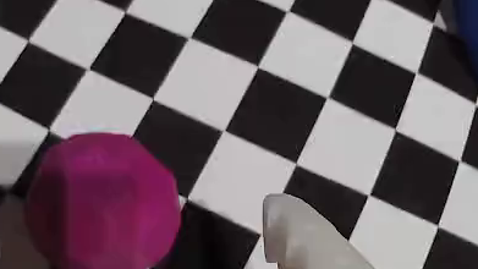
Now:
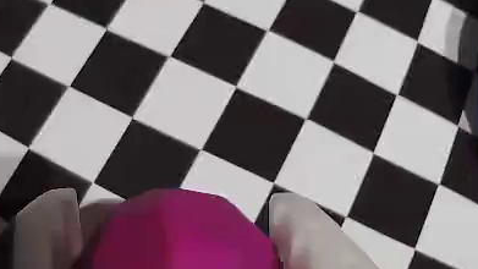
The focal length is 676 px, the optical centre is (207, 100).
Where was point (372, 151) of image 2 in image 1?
[350, 40]
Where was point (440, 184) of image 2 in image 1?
[417, 72]
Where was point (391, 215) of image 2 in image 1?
[370, 98]
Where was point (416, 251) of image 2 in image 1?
[395, 132]
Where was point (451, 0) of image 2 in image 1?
out of view
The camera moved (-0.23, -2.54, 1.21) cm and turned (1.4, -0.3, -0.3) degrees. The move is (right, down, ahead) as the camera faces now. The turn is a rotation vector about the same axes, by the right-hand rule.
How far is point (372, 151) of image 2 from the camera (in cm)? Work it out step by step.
In image 1: (350, 40)
Lens distortion: too large to triangulate
Depth by eye ≈ 17.2 cm
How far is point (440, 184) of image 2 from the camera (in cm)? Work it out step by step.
In image 1: (417, 72)
Lens distortion: too large to triangulate
Depth by eye ≈ 16.8 cm
